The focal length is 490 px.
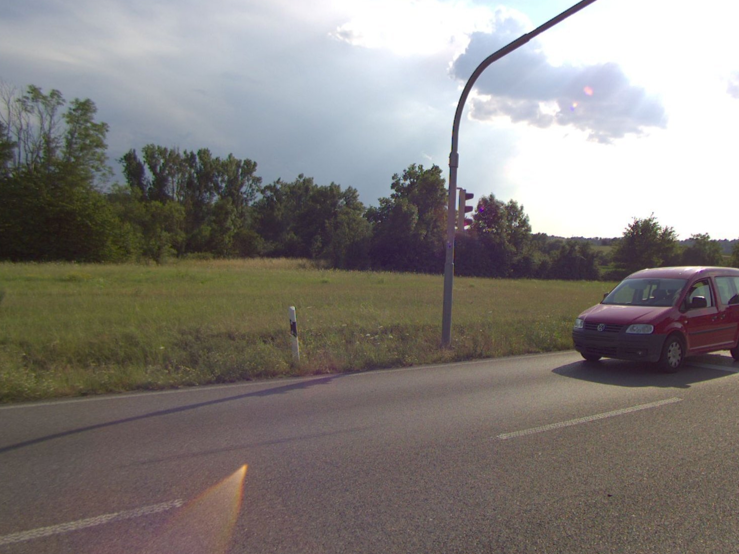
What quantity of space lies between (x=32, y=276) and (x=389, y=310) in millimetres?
10919

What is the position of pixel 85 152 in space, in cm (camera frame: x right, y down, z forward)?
(-2248, -958, 4159)

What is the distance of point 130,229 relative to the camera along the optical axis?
157 feet

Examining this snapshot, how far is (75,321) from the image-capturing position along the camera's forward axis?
9.34 meters

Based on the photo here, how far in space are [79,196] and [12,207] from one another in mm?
4217

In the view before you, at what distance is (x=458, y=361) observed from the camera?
29.7 feet

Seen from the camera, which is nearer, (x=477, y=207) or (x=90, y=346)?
(x=90, y=346)

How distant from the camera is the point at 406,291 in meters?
17.4

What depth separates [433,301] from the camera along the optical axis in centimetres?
1530

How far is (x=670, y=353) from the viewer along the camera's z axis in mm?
8208

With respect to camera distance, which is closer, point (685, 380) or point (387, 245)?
point (685, 380)

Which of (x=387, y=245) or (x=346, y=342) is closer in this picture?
(x=346, y=342)

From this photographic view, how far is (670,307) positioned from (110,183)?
1775 inches

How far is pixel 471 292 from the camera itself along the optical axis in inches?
724

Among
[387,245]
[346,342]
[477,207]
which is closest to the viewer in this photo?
[346,342]

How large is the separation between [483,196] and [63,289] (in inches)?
1973

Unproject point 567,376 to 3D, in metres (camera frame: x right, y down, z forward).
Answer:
(3.06, 1.48, 7.37)

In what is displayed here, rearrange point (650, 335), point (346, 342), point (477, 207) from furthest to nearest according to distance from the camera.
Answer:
point (477, 207) → point (346, 342) → point (650, 335)

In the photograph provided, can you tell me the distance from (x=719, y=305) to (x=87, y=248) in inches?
1778

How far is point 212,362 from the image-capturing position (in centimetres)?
793

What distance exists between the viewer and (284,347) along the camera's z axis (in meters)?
9.13

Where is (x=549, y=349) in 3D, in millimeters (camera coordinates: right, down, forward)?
(3931, 1511, 10400)

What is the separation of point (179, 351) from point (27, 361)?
1.94 meters
